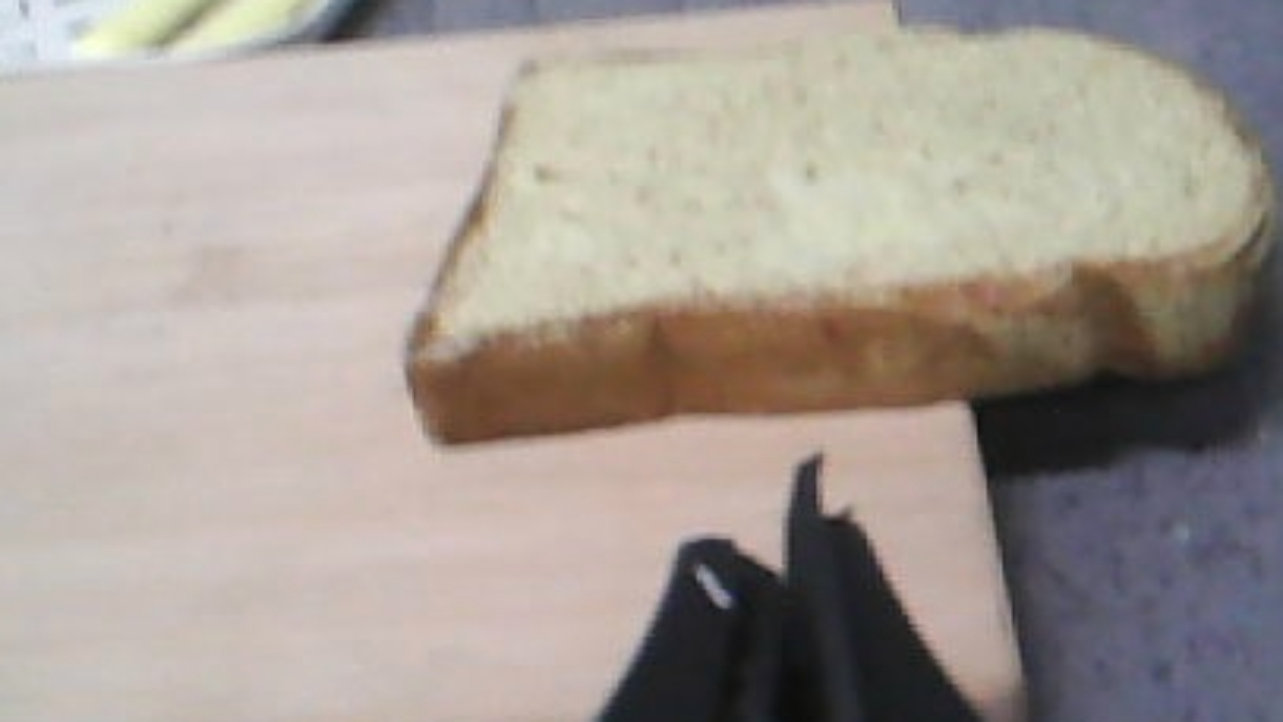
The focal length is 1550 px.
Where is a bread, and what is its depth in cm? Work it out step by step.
Pixel: (871, 215)
Edges: (448, 255), (1271, 185)
Apparent size = sqrt((1271 - 448)^2 + (255 - 185)^2) = 826 px
True size ≈ 14.0 cm
Depth = focal length * true size / apparent size = 1550 * 14.0 / 826 = 26.3 cm
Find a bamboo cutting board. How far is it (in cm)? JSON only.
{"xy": [121, 559], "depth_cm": 23.1}
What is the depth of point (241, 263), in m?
0.31
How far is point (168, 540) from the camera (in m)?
0.23
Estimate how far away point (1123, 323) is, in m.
0.24
